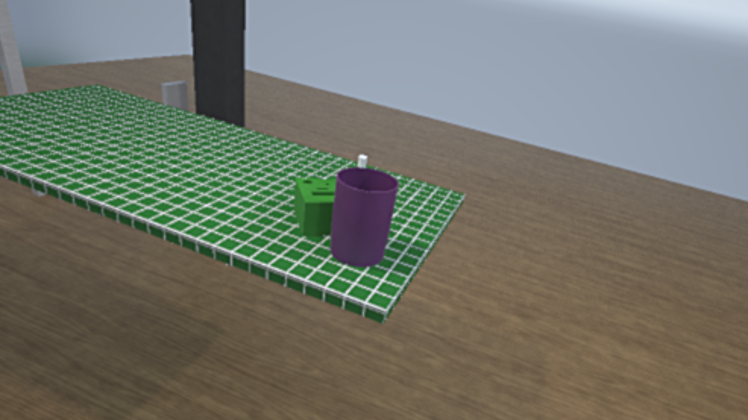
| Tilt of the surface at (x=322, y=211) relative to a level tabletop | 90° |
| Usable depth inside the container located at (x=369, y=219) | 14 cm |
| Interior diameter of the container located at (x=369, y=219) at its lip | 10 cm |
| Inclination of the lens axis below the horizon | 26° |
